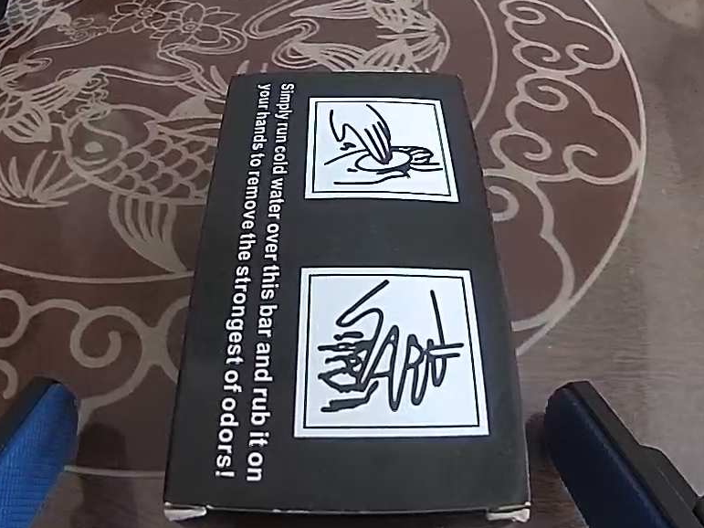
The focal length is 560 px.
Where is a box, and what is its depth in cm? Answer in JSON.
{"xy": [350, 376], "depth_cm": 8.5}
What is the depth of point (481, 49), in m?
0.190
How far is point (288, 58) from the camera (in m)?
0.190
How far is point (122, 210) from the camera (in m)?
0.153
